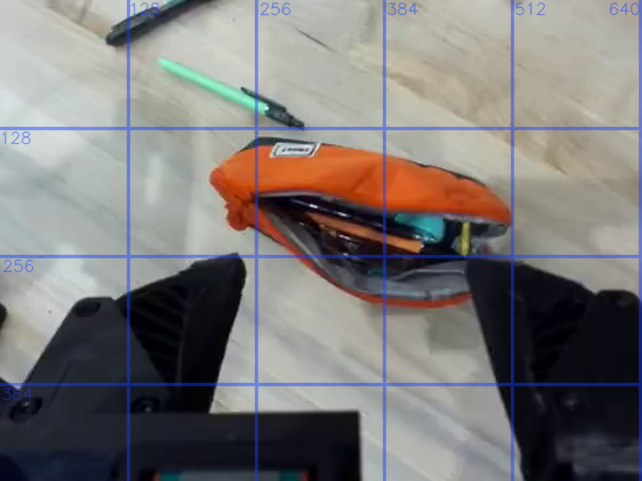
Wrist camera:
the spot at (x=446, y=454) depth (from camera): 42.2cm
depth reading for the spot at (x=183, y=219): 46.4cm
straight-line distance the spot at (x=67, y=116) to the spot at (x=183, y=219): 15.4cm
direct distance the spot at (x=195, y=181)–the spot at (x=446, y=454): 33.1cm
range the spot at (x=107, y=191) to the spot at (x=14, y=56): 16.3cm
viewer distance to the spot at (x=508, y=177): 38.7cm
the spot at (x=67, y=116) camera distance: 48.4cm
